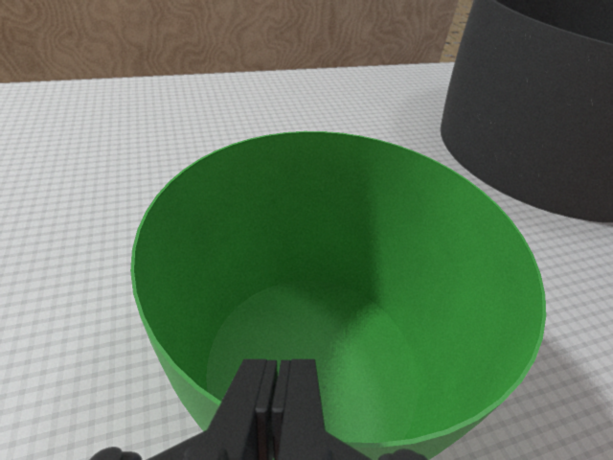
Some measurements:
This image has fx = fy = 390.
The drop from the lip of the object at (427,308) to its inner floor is 109 millimetres.
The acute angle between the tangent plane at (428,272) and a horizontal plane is 82°.
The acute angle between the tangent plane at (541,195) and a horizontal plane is 81°.
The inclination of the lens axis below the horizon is 44°.
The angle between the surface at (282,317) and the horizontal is 0°.
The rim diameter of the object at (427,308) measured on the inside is 153 millimetres.
